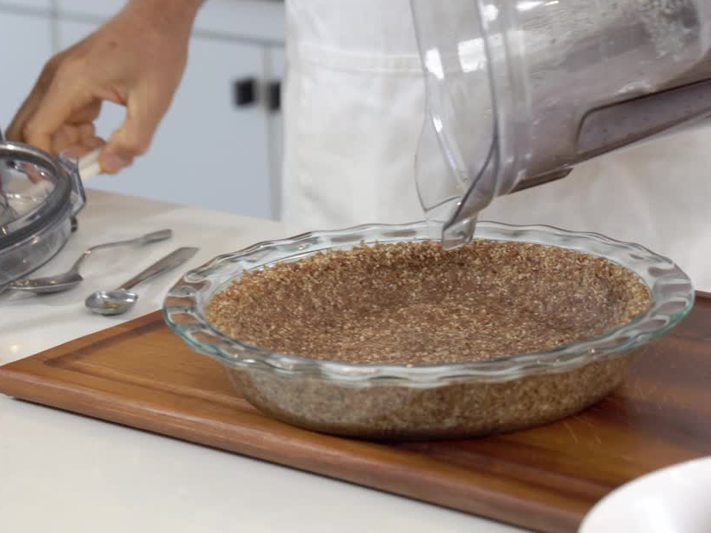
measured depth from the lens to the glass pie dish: 90.8cm
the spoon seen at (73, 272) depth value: 118.1cm
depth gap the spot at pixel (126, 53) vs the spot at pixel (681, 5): 44.5cm
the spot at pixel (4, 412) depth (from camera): 100.6cm
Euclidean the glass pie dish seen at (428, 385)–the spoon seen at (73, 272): 34.5cm
